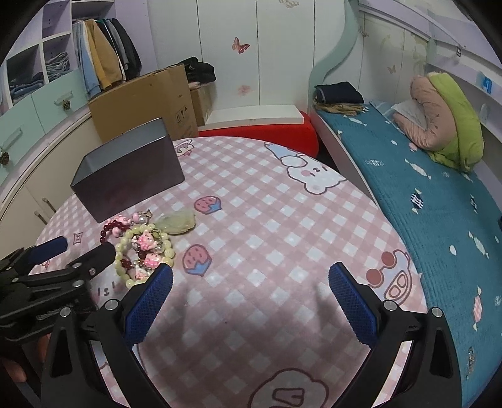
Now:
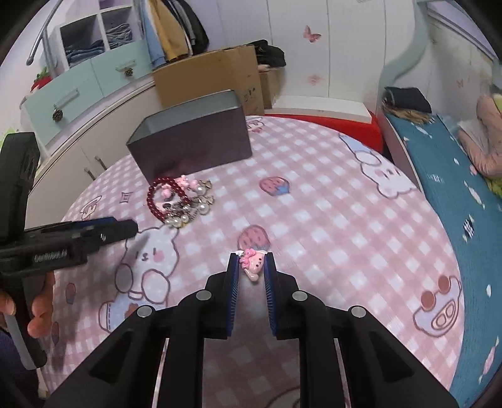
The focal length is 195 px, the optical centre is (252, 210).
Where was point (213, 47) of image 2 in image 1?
[145, 71]
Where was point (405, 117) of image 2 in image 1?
[337, 111]
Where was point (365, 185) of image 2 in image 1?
[292, 187]
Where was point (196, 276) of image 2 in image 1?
hidden
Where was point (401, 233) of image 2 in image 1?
[334, 224]
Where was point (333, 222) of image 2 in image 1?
[266, 228]
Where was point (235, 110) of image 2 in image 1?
[163, 139]
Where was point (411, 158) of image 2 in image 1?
[347, 148]
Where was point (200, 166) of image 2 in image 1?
[139, 198]
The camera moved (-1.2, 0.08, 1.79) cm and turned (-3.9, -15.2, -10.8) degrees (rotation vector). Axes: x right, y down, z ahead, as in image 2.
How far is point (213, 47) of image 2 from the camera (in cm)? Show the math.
In image 1: (145, 71)
Lens distortion: too large to triangulate
Depth: about 103.9 cm
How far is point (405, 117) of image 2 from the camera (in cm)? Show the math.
In image 1: (337, 111)
Lens distortion: too large to triangulate
Depth: about 80.3 cm
